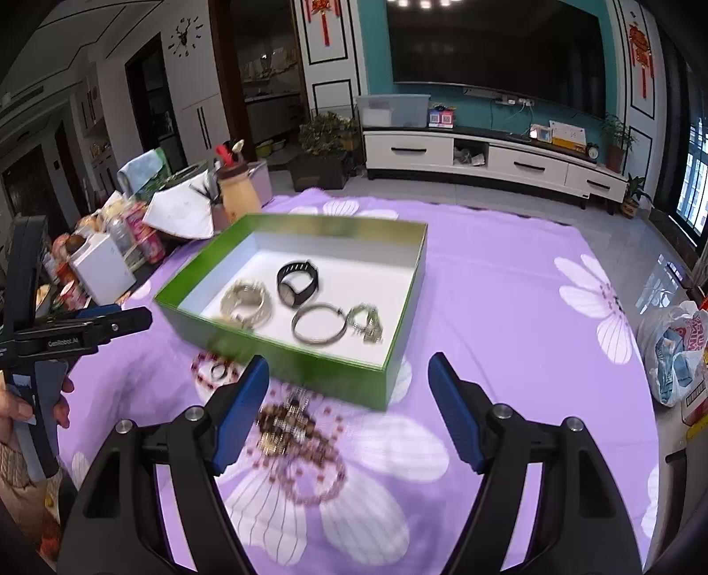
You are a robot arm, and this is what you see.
Camera-to-gold watch located at <248, 300> range, in centimeters? A rough figure will do.
33 cm
What's the depth to the green box located at <309, 369>, in centimeters? A rough figure will do.
21 cm
How far is the spot at pixel <269, 426> from me, looking through this camera, in centimeters? A rough figure will do.
21 cm
